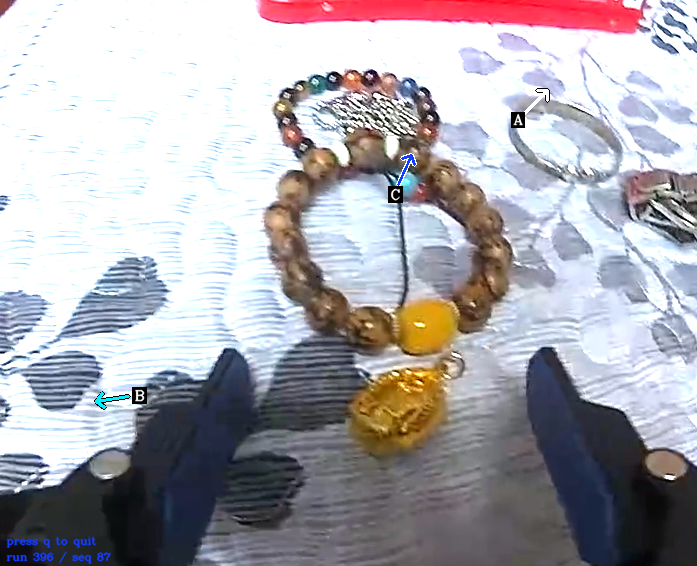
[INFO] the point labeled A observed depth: 227 mm
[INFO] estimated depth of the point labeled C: 168 mm
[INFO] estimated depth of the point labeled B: 120 mm
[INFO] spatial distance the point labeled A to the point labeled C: 104 mm
